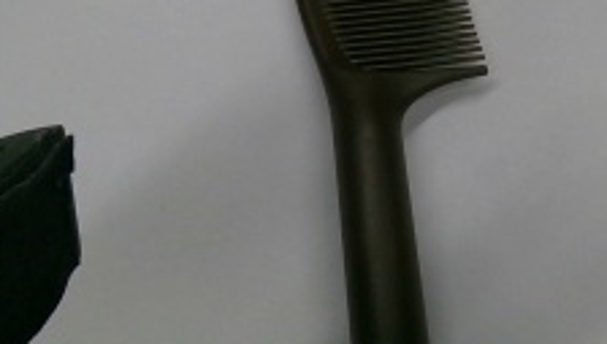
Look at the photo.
Query: Am I right that pixel (396,174) is closer to the camera than pixel (294,66), or not?
[A] Yes
[B] No
Result: A
Query: depth of pixel (594,125)
[A] 12 inches
[B] 44 inches
[C] 6 inches
[D] 23 inches
Result: C
Query: How far from the camera would you say pixel (564,320) is?
[A] 3 inches
[B] 10 inches
[C] 2 inches
[D] 6 inches
Result: D
Query: What distance separates pixel (331,274) from the camera?
[A] 6 inches
[B] 3 inches
[C] 2 inches
Result: A
Query: Please report the distance between the lens and pixel (312,285).
[A] 10 inches
[B] 6 inches
Result: B
Query: For this image, determine the depth of pixel (459,315).
[A] 11 inches
[B] 6 inches
Result: B
